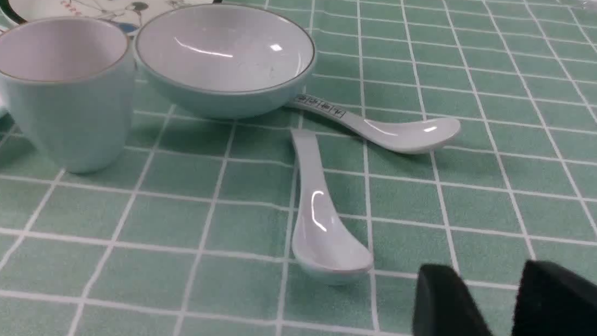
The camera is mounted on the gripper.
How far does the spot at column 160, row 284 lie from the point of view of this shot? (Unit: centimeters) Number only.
25.4
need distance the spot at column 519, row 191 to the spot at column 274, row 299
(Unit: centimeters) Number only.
18.3
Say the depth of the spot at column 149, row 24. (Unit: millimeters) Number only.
358
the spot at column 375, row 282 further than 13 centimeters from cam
Yep
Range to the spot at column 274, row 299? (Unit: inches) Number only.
9.9
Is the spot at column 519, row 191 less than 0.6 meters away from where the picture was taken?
Yep
